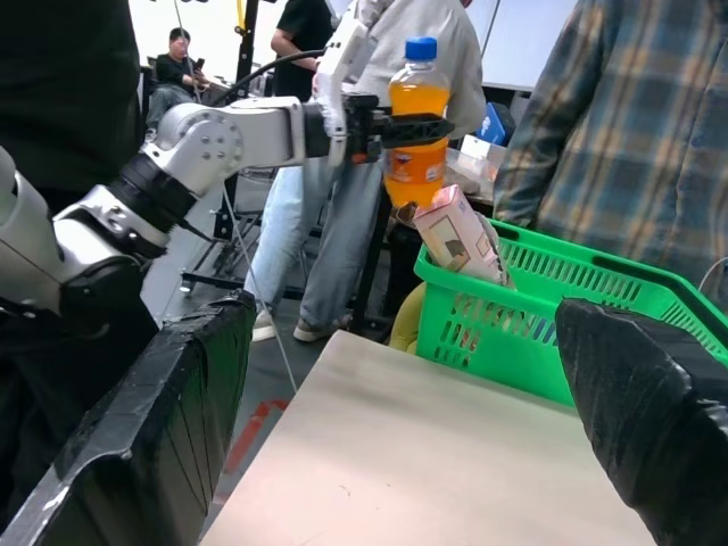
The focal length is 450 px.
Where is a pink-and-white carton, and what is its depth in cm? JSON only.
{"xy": [462, 232], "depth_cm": 51.1}
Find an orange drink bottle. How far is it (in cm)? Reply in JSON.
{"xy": [415, 165], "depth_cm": 45.2}
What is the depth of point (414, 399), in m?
0.494
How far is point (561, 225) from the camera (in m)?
0.876
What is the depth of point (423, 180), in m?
0.467
